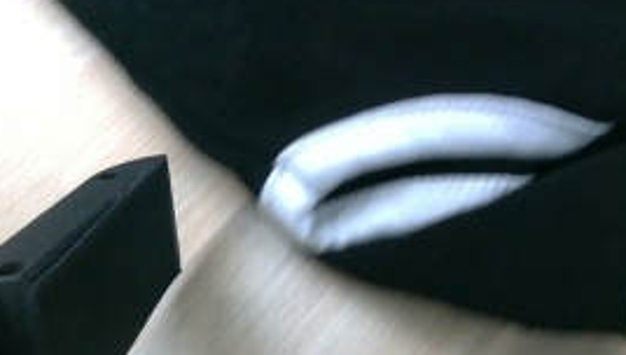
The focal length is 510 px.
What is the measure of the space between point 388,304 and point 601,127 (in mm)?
55

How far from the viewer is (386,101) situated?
0.121m

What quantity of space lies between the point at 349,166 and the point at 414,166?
13 millimetres

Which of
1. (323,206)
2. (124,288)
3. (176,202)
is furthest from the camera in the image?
(176,202)

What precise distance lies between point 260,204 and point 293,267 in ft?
0.054

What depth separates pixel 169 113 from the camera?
119 millimetres

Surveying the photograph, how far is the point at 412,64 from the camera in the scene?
0.116 metres

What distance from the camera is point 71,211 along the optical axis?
73 millimetres

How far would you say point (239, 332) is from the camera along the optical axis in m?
0.109

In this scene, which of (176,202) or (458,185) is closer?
(458,185)

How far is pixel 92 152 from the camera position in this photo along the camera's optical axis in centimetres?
13.3

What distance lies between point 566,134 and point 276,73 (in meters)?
0.065

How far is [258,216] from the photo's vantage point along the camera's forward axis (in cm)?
11.9

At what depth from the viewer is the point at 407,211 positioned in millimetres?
95

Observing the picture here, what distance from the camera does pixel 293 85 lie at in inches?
4.64

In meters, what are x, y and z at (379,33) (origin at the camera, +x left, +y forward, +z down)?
(-0.017, 0.122, -0.036)

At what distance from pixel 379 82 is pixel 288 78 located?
0.070 ft

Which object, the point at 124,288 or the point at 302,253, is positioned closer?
the point at 124,288

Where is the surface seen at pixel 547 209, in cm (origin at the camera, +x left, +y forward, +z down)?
(-4.4, 9.1, 0.6)

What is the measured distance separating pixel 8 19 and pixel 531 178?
0.154 metres

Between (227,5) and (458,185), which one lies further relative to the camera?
(227,5)

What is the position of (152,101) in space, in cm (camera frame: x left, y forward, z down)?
(3.8, 12.5, -1.8)

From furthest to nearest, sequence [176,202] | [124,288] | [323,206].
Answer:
1. [176,202]
2. [323,206]
3. [124,288]
